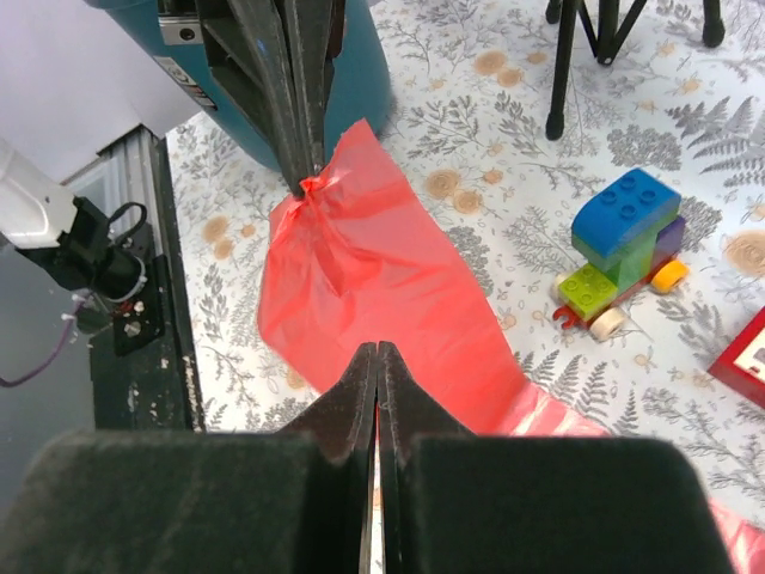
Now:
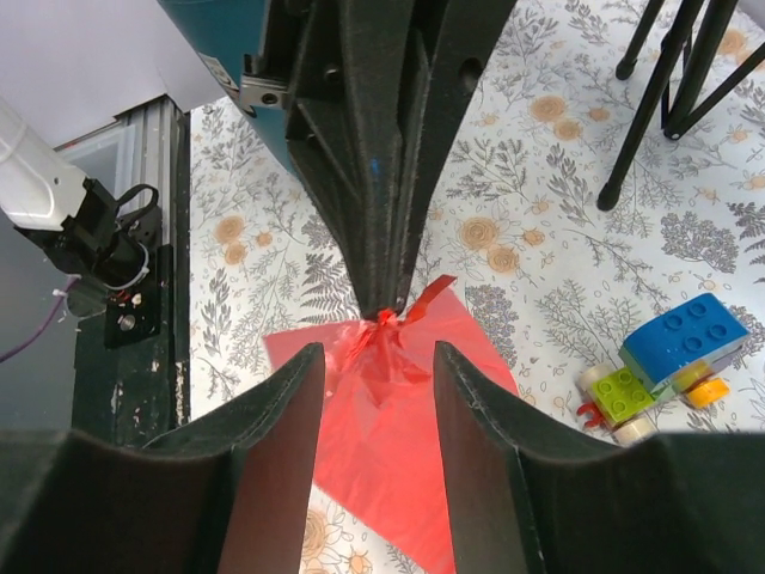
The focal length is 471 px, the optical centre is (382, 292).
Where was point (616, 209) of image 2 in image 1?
[564, 137]
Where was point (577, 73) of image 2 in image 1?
[512, 26]
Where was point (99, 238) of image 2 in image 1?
[94, 251]
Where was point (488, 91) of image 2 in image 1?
[433, 59]
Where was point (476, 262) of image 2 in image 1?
[443, 209]
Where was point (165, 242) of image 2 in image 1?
[159, 253]
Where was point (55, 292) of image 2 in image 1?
[64, 316]
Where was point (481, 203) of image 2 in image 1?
[440, 158]
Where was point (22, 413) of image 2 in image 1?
[49, 429]
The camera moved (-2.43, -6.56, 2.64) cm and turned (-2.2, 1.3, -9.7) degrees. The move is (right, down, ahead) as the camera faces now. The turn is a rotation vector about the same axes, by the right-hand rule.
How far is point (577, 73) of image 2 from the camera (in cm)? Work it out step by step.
Same point in image 1: (512, 26)
Lens distortion: small
Without the rotation = (512, 26) rotated by (2.2, -1.3, 9.7) degrees = (548, 29)
Parallax in y = 29 − 73 = -44 px
Pixels from centre = 29 − 292 = -263 px
Depth = (focal length × move down − pixels from centre × move ahead) ÷ parallax = (471 × (-6.56) − (-263) × 2.64) ÷ (-44) = (-3089.76 − (-694.32)) ÷ (-44) = -2395.44 ÷ (-44) = 54.4 cm
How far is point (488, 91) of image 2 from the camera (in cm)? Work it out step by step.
Same point in image 1: (433, 59)
Lens distortion: small
Without the rotation = (433, 59) rotated by (2.2, -1.3, 9.7) degrees = (464, 48)
Parallax in y = 48 − 91 = -43 px
Pixels from centre = 48 − 292 = -244 px
Depth = (focal length × move down − pixels from centre × move ahead) ÷ parallax = (471 × (-6.56) − (-244) × 2.64) ÷ (-43) = (-3089.76 − (-644.16)) ÷ (-43) = -2445.6 ÷ (-43) = 56.9 cm
